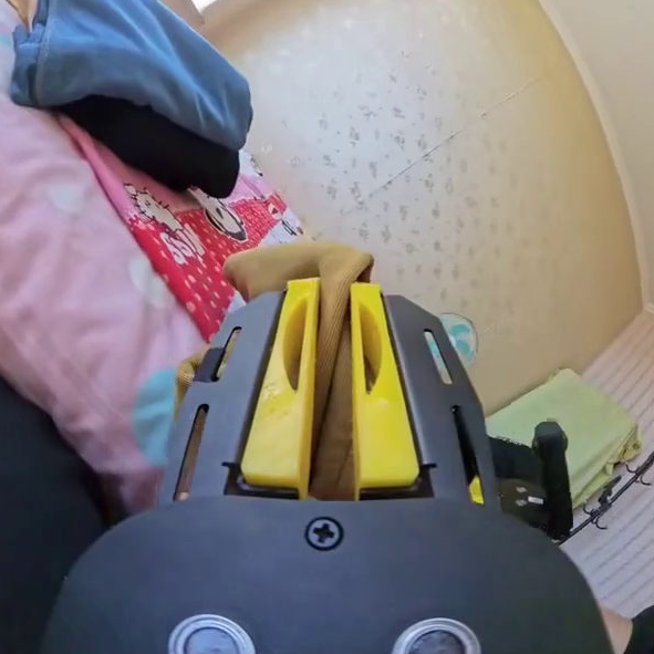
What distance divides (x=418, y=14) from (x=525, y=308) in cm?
227.1

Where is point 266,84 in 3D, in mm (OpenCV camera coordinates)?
(-395, -1470, 1532)

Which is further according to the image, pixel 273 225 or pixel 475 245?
pixel 475 245

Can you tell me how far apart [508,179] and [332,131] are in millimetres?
1249

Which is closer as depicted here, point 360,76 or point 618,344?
point 360,76

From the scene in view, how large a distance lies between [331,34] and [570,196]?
2073 millimetres

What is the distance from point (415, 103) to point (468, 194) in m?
0.694

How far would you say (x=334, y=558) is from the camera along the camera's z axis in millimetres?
48

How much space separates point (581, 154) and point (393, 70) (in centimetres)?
158.5

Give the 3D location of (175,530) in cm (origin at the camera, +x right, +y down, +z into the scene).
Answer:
(-3.0, 4.0, 5.0)

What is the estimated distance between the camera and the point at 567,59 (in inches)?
51.66

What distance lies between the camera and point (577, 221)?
186.5 centimetres

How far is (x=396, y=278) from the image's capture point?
2.036 meters

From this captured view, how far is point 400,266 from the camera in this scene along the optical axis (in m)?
2.005

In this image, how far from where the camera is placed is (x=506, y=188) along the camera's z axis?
179.5 centimetres

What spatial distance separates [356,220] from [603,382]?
2695 millimetres

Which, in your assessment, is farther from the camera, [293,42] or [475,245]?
[475,245]

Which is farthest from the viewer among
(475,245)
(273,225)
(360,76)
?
(475,245)

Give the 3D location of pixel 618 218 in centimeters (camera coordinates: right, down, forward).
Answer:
(249.0, -84.9, 183.2)

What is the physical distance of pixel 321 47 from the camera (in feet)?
4.711

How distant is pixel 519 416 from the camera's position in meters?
2.324

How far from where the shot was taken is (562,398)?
2.163 meters

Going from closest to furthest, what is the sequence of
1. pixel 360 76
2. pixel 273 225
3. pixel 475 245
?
pixel 273 225
pixel 360 76
pixel 475 245
